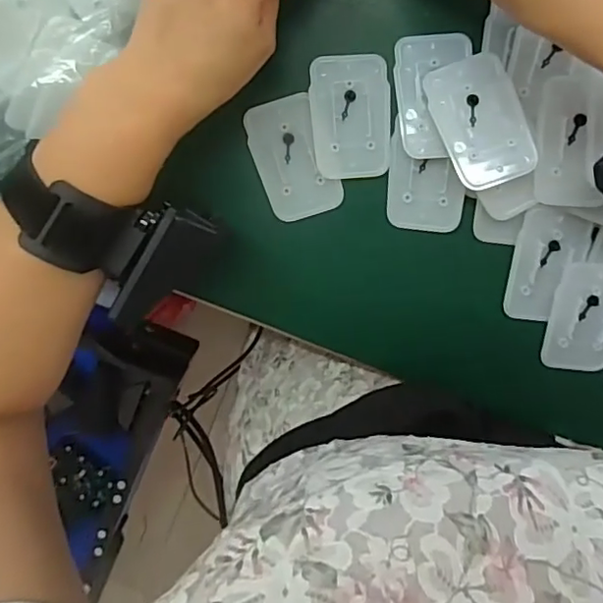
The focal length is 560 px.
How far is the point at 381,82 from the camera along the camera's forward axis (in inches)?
11.74

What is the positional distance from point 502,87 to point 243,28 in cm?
14.4

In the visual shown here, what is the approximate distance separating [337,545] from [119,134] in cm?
18.3

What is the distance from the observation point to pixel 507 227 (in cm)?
31.7

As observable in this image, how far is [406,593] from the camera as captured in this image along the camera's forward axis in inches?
7.91

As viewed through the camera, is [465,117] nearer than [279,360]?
Yes

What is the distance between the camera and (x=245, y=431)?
482mm

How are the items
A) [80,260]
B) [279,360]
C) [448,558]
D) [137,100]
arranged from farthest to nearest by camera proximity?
[279,360]
[80,260]
[137,100]
[448,558]

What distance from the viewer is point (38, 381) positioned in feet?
0.95

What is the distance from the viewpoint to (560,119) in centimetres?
28.0

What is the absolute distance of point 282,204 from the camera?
328 millimetres

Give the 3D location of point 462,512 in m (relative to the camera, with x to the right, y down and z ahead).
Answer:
(0.057, 0.068, 0.219)

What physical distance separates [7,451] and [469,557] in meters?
0.19

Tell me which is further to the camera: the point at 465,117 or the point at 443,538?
the point at 465,117

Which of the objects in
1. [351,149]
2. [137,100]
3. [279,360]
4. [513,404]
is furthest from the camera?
[279,360]

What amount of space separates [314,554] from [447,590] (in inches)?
1.72

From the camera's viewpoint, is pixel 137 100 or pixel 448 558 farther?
pixel 137 100

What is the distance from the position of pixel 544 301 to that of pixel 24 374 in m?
0.28

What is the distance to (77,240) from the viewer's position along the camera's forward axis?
262 mm

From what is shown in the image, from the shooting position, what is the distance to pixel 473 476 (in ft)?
0.76

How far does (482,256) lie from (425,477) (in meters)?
0.14

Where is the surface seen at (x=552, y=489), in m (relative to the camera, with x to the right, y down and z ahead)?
(0.096, 0.066, 0.232)

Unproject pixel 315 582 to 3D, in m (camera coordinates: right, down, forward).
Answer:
(0.005, 0.081, 0.201)
